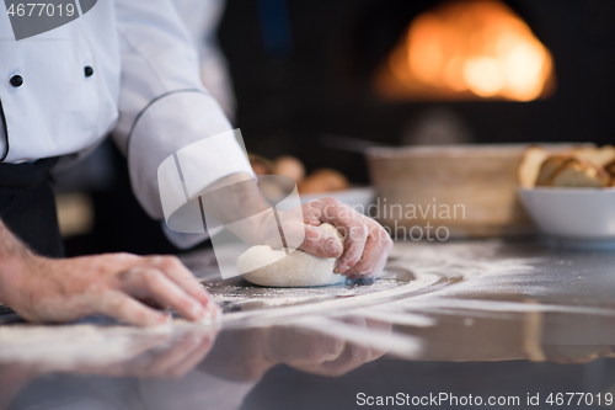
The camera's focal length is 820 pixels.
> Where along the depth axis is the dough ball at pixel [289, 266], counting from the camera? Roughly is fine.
912 millimetres.
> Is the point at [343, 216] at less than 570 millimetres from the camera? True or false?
False.
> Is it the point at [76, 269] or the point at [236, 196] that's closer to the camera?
The point at [76, 269].
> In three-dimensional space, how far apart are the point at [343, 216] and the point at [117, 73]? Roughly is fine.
353 millimetres.
